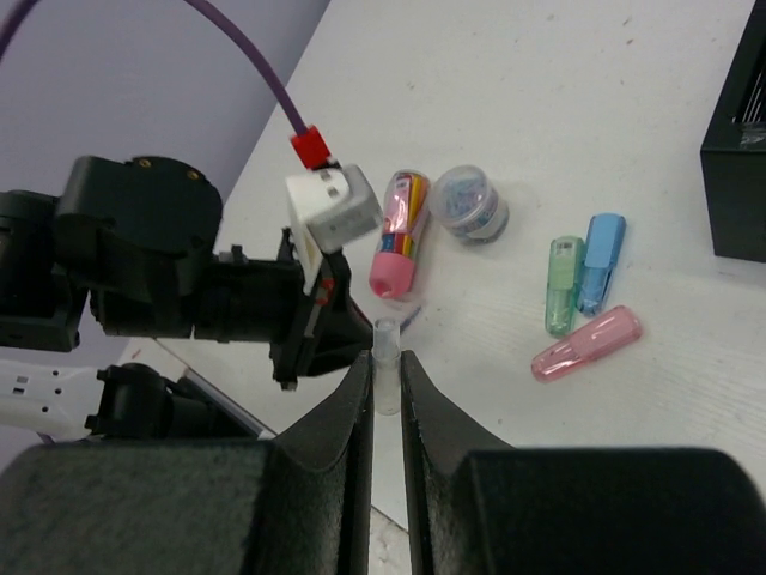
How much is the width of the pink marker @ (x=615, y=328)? My estimate is 1.0 inches.
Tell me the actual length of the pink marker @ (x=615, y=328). Maybe 3.4 inches.
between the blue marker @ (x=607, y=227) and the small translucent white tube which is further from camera Probably the blue marker.
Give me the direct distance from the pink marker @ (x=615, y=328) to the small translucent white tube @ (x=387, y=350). Roughly 10.1 inches in a straight line.
